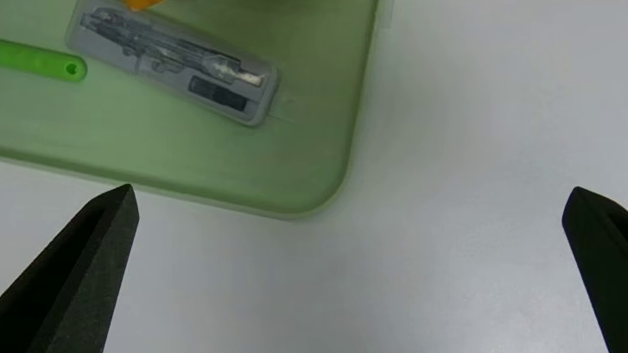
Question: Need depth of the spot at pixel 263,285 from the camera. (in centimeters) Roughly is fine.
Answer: 32 cm.

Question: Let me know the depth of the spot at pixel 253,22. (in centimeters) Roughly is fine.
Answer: 32 cm.

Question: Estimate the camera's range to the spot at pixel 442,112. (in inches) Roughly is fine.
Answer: 12 in.

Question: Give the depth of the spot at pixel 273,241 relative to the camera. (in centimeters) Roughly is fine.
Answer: 32 cm.

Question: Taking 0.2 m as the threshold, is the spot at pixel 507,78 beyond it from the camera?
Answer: Yes.

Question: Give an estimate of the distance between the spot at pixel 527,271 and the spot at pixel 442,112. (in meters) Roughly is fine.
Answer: 0.09 m.

